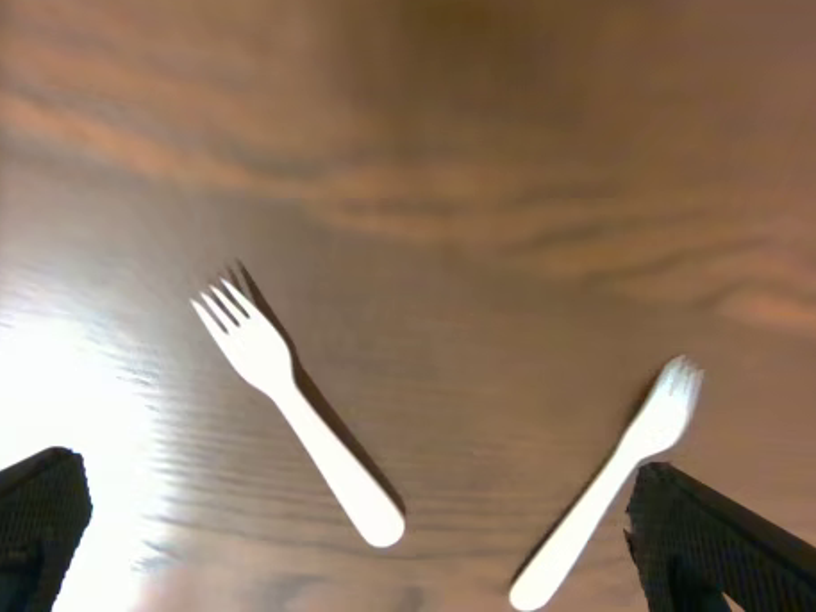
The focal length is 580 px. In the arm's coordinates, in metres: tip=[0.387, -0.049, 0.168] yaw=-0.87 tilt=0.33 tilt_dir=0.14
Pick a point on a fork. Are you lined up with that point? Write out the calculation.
Fork: at (249, 341)
Going straight down, the gripper lands at: (285, 306)
Offset right in the image: about -0.017 m
Offset up in the image: about -0.016 m
Image right, in the arm's axes = (cos(yaw), sin(yaw)) = (cos(-0.87), sin(-0.87)) = (0.645, -0.764)
Image up, in the arm's axes = (-sin(yaw), cos(yaw)) = (0.764, 0.645)
Move = offset right * image right + offset up * image up = -0.017 * (0.645, -0.764) + (-0.016) * (0.764, 0.645) = (-0.023, 0.003) m
Target = tip + move = (0.387, -0.049) + (-0.023, 0.003) = (0.364, -0.046) m
Length of the move = sqrt((-0.023)^2 + 0.003^2) = 0.023 m
Lined up (within 0.02 m)? 0.023 >= 0.02, so no
